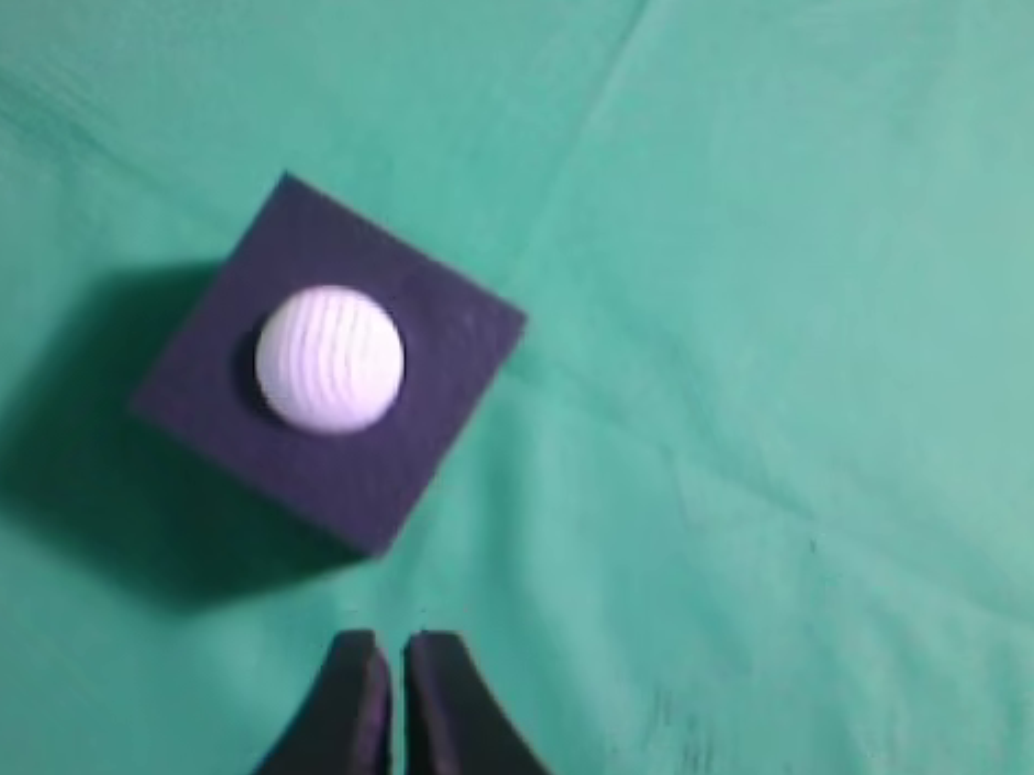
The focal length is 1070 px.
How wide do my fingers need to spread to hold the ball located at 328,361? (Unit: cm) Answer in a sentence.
I'd estimate 4.0 cm.
